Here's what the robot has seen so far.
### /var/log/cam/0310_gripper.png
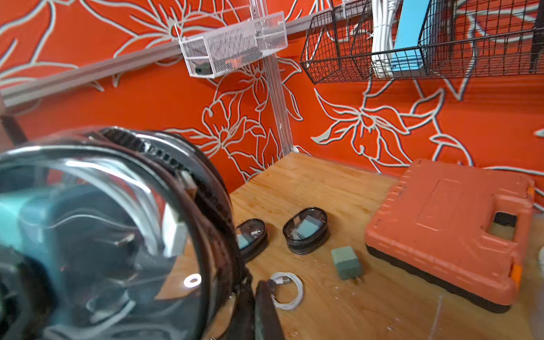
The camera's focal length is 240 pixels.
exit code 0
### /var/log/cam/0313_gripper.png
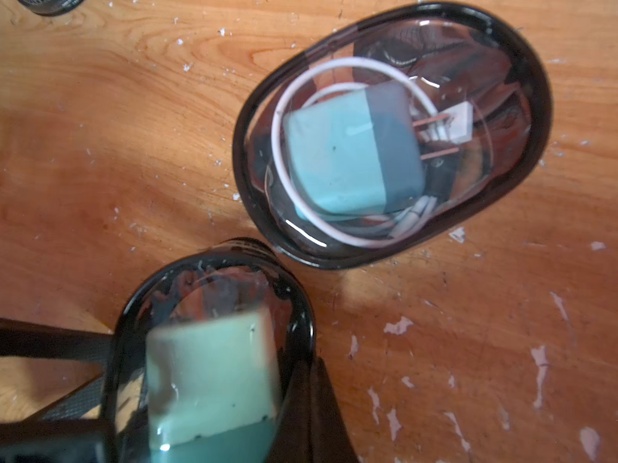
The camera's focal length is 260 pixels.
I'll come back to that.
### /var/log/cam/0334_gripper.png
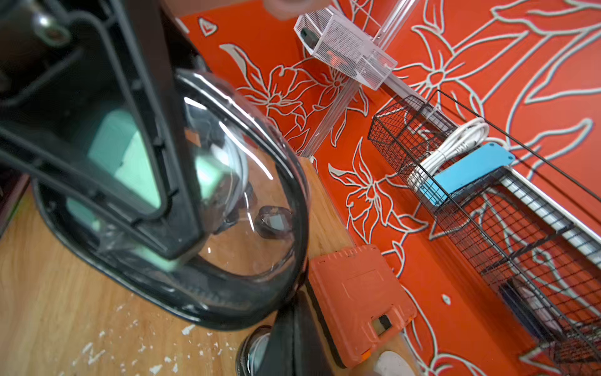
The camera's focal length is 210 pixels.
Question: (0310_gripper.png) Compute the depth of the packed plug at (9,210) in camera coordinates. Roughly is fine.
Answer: Around 71 millimeters.

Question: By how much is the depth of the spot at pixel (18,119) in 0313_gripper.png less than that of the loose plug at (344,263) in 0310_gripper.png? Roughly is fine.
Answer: 263 millimeters.

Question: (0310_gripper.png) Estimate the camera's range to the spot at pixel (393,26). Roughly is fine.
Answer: Around 432 millimeters.

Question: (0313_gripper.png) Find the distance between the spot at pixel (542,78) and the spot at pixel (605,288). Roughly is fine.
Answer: Around 78 millimeters.

